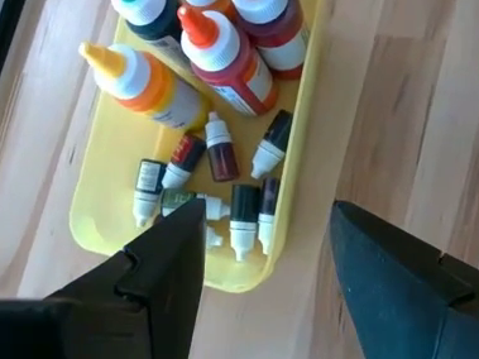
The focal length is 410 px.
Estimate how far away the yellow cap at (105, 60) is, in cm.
20.9
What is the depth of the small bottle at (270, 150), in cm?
27.1
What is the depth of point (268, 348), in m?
0.26
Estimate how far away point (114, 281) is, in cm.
6.2
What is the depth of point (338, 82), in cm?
27.7
